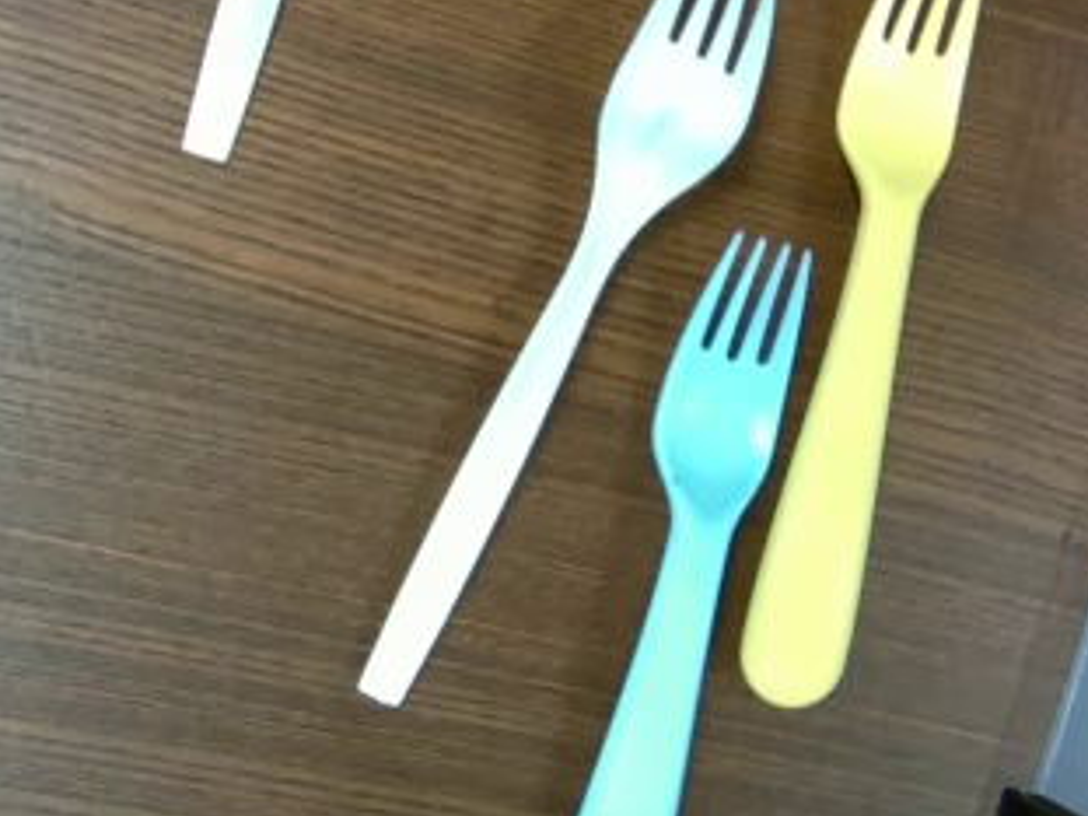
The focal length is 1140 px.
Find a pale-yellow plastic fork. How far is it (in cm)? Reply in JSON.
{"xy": [911, 57], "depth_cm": 23.3}
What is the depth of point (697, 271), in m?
0.233
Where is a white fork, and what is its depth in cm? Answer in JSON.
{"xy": [687, 89], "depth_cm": 22.0}
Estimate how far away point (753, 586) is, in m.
0.233
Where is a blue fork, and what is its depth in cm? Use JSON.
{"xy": [725, 393], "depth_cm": 22.8}
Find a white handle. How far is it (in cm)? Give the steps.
Pixel: (498, 450)
Endpoints: (376, 699), (606, 238)
Size in the image = √((606 - 376)² + (699 - 238)²) = 515 px
Real size ≈ 10.2 cm
Depth = focal length × real size / size in the image = 1140 × 10.2 / 515 = 22.6 cm
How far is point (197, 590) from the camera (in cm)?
22.0
